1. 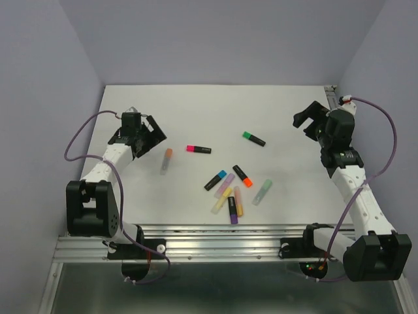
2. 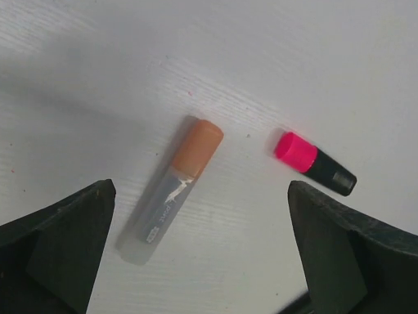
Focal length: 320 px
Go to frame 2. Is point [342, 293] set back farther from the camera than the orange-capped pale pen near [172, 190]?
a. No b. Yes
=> a
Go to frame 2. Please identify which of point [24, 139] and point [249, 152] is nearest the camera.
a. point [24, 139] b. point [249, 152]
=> a
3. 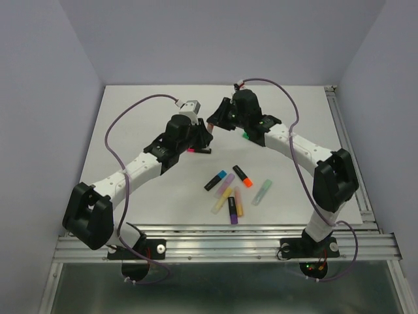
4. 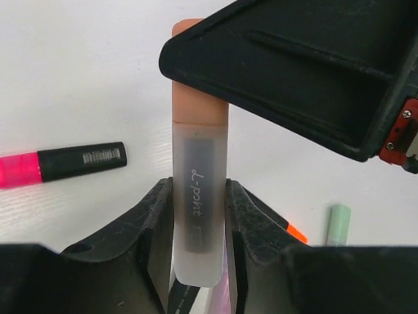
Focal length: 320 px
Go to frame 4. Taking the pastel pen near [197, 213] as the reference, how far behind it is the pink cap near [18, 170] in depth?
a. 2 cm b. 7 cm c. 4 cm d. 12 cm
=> d
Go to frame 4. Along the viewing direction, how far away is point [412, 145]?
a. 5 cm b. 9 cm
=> b
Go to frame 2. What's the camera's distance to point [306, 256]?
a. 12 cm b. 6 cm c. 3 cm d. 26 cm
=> a
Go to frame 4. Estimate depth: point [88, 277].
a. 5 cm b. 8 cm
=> a
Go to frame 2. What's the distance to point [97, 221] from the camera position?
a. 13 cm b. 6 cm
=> a
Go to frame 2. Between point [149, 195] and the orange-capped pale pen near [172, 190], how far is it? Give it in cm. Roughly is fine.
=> 2 cm
